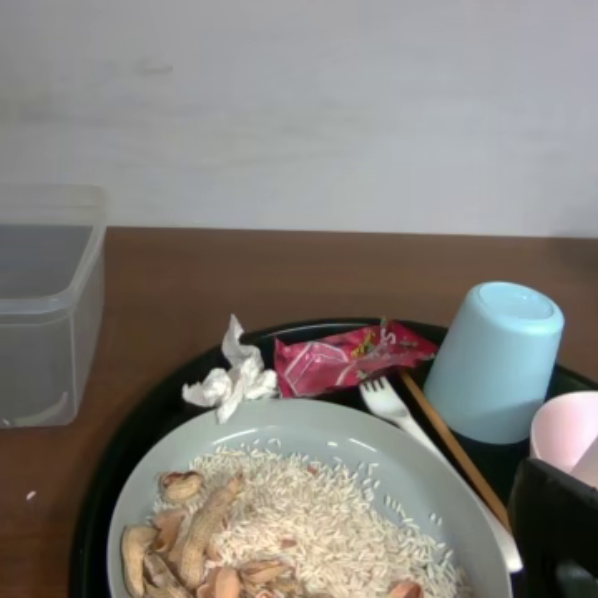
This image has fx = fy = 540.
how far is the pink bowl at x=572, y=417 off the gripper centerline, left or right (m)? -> 0.187 metres to the right
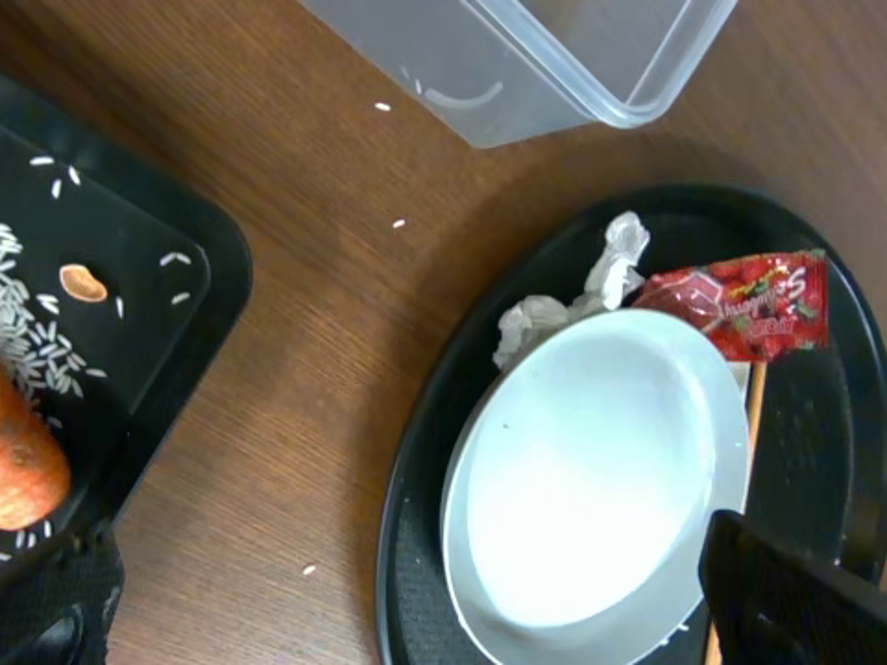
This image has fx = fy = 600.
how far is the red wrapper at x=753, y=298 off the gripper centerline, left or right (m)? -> 0.180 metres to the right
